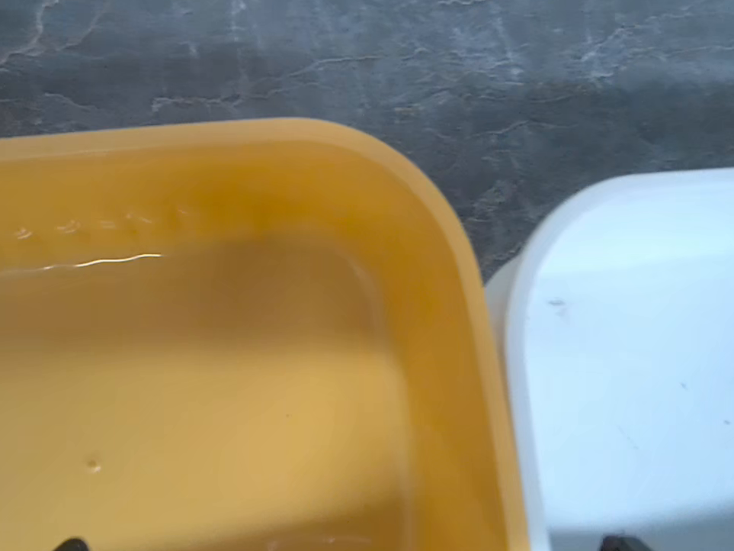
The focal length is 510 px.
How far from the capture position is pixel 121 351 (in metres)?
0.176

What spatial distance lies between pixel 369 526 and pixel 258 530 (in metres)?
0.039

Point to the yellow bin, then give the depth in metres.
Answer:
(78, 149), 0.124 metres

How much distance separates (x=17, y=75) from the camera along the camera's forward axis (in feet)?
0.616

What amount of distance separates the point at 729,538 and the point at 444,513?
0.429 feet

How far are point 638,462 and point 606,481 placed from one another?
0.62 inches

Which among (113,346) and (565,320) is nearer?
(113,346)

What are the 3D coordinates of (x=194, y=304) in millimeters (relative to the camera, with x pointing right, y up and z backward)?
(-63, -10, -183)

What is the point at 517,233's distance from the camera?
0.218 metres

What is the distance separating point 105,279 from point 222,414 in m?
0.062

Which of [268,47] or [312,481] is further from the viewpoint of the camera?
[268,47]

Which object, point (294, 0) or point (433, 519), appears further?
point (294, 0)

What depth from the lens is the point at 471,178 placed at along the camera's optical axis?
0.218 m

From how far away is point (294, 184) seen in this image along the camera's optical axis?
16.1cm

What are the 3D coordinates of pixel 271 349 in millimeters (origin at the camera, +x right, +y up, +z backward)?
(-35, -26, -186)

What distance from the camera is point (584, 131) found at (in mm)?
232

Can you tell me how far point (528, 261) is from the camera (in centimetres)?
14.5

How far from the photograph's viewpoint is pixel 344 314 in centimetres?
19.4
